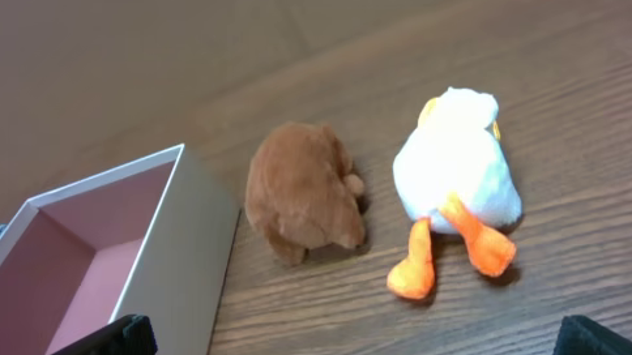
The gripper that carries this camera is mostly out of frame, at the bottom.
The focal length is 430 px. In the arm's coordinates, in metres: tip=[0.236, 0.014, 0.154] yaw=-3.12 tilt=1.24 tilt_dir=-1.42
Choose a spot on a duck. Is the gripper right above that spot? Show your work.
Duck: pixel (457, 175)
Going straight down, the gripper lands: below the image
Error right in the image ≈ 0.029 m
Error up in the image ≈ 0.150 m
Image right, in the arm's axes = (cos(yaw), sin(yaw)) = (cos(-3.12), sin(-3.12)) = (-1.000, -0.022)
Image up, in the arm's axes = (-sin(yaw), cos(yaw)) = (0.022, -1.000)
Move = error right × image right + error up × image up = 0.029 × (-1.000, -0.022) + 0.150 × (0.022, -1.000) = (-0.026, -0.151) m
New position = tip + move = (0.236, 0.014) + (-0.026, -0.151) = (0.210, -0.137) m
Length of the move = √((-0.026)² + (-0.151)²) = 0.153 m
Lined up (within 0.02 m)? 0.153 ≥ 0.02, so no
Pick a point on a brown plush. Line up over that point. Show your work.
Brown plush: pixel (308, 206)
Going straight down, the gripper lands: below the image
Error right in the image ≈ -0.073 m
Error up in the image ≈ 0.155 m
Image right, in the arm's axes = (cos(yaw), sin(yaw)) = (cos(-3.12), sin(-3.12)) = (-1.000, -0.022)
Image up, in the arm's axes = (-sin(yaw), cos(yaw)) = (0.022, -1.000)
Move = error right × image right + error up × image up = -0.073 × (-1.000, -0.022) + 0.155 × (0.022, -1.000) = (0.076, -0.153) m
New position = tip + move = (0.236, 0.014) + (0.076, -0.153) = (0.312, -0.139) m
Length of the move = √(0.076² + (-0.153)²) = 0.171 m
Already lined up (within 0.02 m)? 0.171 ≥ 0.02, so no
